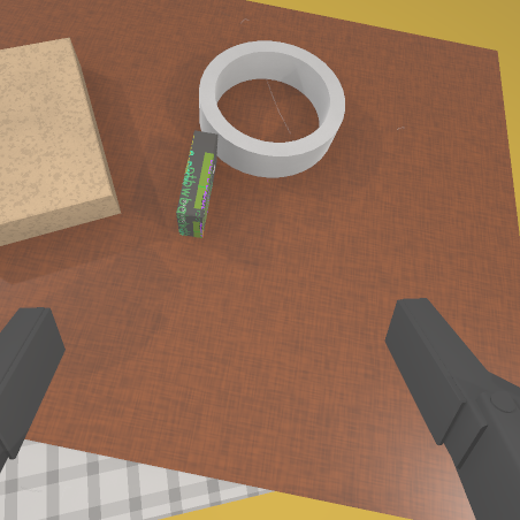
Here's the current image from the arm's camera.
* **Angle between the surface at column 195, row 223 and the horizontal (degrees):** 90
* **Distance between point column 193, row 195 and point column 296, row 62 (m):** 0.132
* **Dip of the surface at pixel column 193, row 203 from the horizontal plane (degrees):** 0
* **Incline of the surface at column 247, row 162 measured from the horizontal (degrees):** 90
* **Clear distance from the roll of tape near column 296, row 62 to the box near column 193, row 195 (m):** 0.004
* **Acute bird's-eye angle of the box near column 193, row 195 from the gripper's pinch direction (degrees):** 80
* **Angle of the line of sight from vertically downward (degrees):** 21
